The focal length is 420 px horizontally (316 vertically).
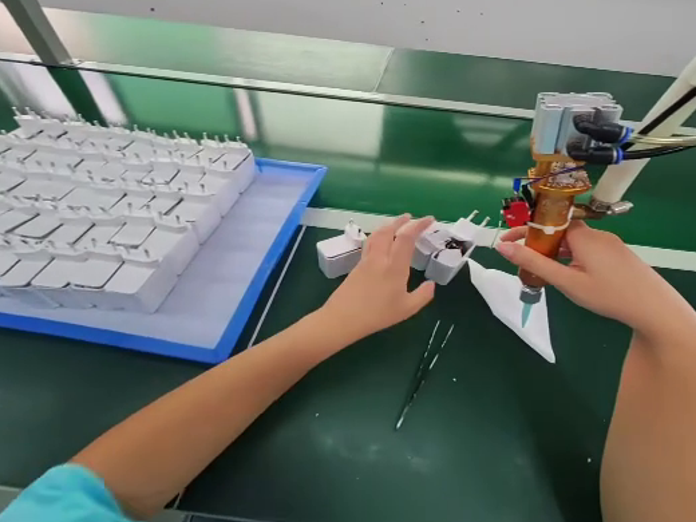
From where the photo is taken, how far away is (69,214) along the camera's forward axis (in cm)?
47.3

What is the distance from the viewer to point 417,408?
1.376 feet

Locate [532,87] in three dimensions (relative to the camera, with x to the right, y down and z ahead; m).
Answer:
(0.808, -0.991, 1.605)

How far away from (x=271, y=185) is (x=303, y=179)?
49mm

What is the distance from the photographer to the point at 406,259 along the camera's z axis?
0.377 metres

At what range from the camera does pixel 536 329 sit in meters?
0.466

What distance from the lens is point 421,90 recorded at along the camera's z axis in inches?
60.87

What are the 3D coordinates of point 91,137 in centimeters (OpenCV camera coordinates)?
(-35.1, -22.6, 58.0)

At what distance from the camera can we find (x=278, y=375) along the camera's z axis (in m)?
0.363

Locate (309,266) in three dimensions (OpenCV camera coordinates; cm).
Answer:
(-4.6, 0.6, 54.7)

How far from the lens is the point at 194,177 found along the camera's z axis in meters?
0.543

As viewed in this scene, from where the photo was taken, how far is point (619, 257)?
270 mm

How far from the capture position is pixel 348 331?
36.5 cm
